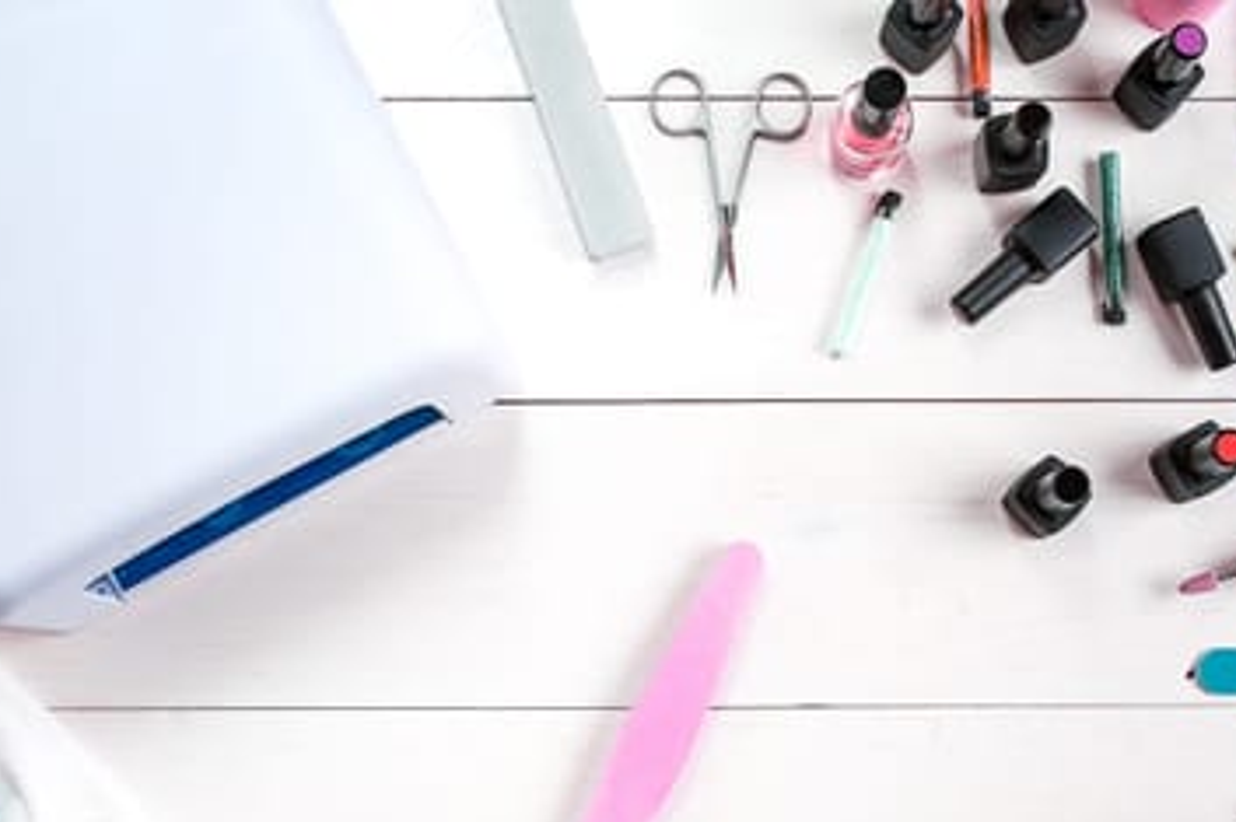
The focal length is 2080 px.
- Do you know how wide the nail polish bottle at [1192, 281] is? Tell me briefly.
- The real-world width of the nail polish bottle at [1192, 281] is close to 2.7 centimeters.
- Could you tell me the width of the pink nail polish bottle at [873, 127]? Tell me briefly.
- The true width of the pink nail polish bottle at [873, 127] is 2.8 centimeters.
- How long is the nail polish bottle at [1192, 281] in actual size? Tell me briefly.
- The span of the nail polish bottle at [1192, 281] along its longest direction is 6.1 centimeters.
